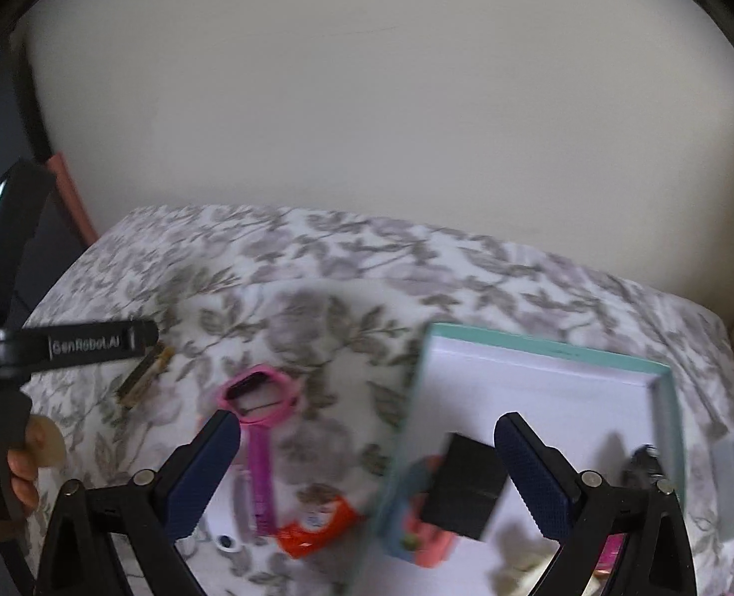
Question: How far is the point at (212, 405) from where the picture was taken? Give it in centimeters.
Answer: 22.4 cm

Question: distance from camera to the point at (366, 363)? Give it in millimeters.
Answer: 239 mm

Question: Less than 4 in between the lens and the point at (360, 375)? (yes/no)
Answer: no

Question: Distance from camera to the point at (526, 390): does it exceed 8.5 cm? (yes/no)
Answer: yes

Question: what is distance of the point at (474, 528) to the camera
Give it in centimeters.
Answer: 10.8 cm

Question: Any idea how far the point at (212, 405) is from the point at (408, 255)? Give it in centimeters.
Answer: 24.4 cm

